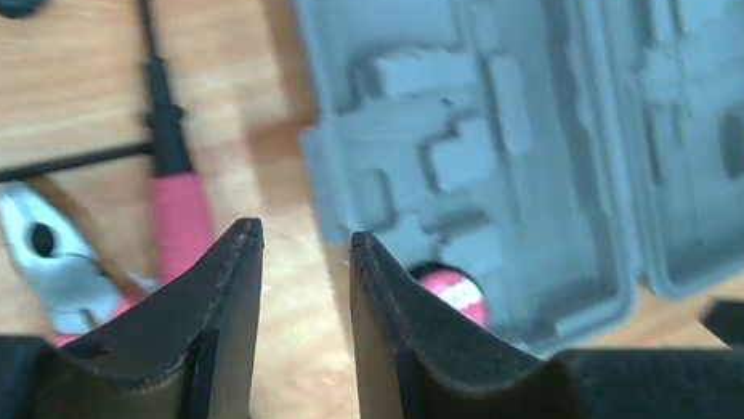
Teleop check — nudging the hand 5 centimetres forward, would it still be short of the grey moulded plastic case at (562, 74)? yes
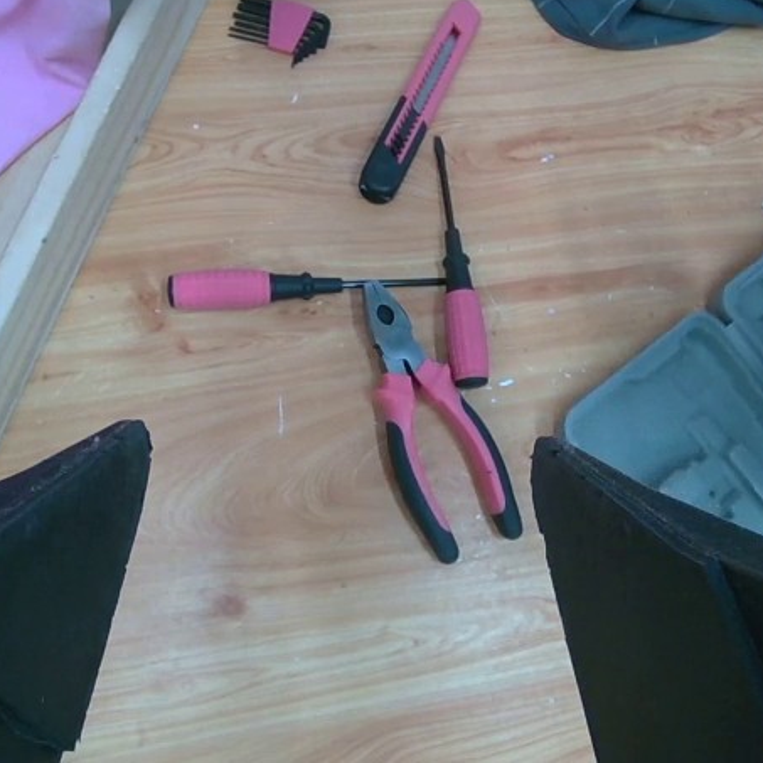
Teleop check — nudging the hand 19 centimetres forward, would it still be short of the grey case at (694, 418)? no
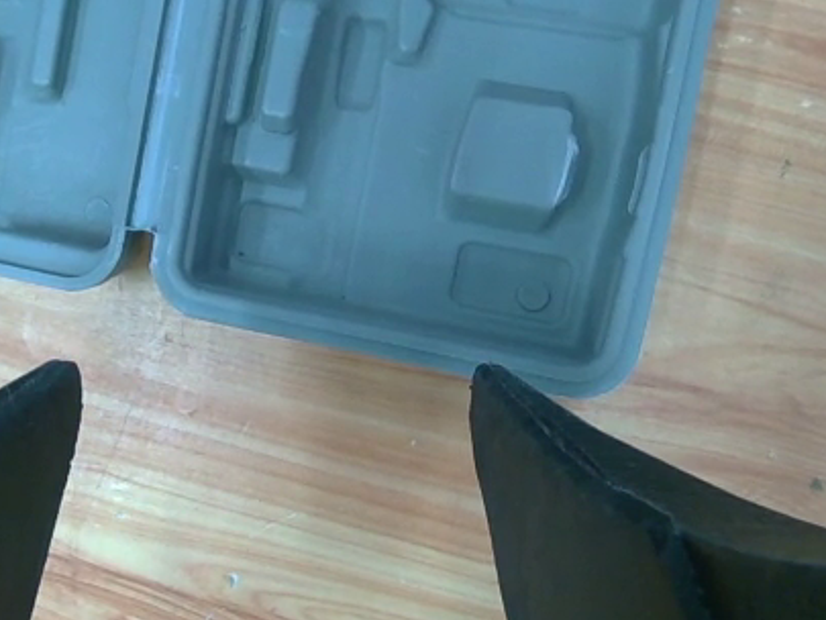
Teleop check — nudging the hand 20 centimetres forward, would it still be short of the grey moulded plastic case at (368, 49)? no
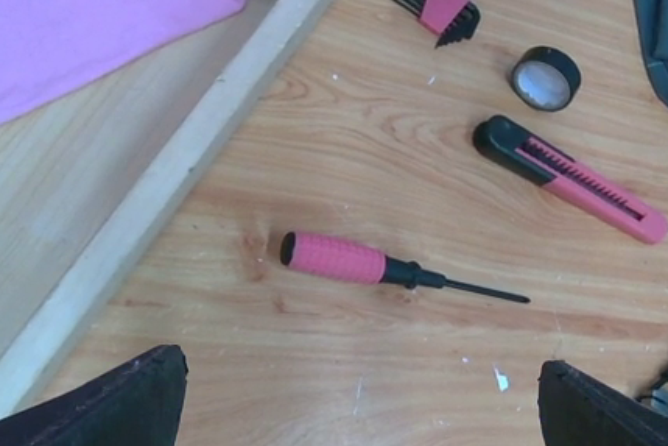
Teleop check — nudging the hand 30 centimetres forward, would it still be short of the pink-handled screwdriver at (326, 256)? no
